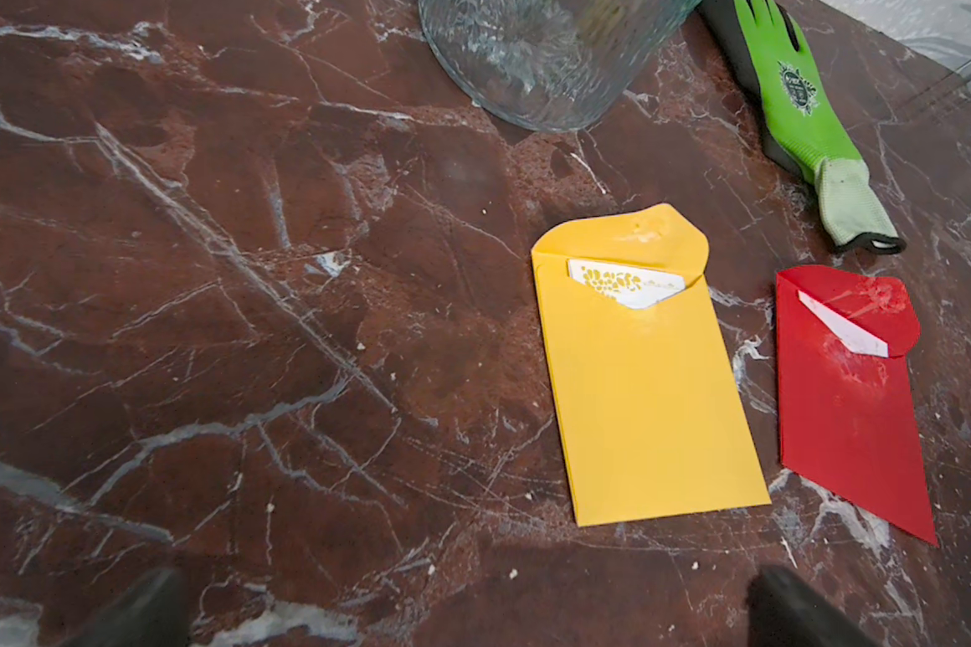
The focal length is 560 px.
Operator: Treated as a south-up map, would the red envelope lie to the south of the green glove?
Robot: no
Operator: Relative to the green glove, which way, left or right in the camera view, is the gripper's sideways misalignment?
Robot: left
